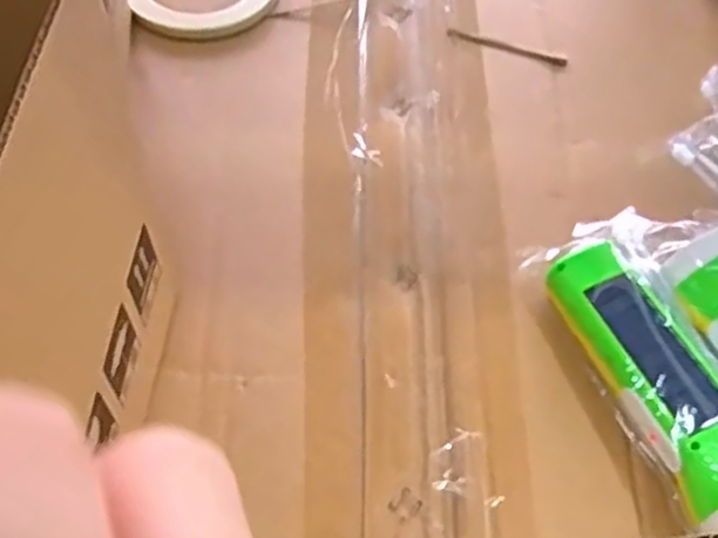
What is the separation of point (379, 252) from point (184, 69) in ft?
0.656

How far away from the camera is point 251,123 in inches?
20.52

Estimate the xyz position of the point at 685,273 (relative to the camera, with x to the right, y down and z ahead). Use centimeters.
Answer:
(17.2, 0.3, 41.0)

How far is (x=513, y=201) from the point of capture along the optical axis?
482 millimetres

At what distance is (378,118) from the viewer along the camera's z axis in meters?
0.520

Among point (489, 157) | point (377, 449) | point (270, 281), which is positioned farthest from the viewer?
point (489, 157)

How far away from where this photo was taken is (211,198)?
1.565 feet

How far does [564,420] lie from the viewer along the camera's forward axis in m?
0.401

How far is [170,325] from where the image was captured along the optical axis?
424 mm

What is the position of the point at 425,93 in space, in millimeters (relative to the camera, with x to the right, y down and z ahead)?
(44, -113, 534)

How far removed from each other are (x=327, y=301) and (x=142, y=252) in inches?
4.41

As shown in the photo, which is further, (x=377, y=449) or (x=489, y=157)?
(x=489, y=157)

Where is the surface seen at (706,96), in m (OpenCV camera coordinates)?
(0.228, -0.111, 0.525)

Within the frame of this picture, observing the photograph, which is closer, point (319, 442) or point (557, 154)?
point (319, 442)

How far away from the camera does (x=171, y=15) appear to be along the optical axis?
0.570 metres

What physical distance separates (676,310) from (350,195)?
0.200 metres

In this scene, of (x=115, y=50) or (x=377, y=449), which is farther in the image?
(x=115, y=50)

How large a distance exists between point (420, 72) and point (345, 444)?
272mm

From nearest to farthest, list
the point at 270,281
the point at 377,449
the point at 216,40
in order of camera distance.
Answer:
the point at 377,449
the point at 270,281
the point at 216,40

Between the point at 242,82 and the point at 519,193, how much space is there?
0.666 ft

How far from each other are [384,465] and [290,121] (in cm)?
24.5

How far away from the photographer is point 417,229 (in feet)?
1.532

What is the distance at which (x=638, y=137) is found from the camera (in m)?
0.517
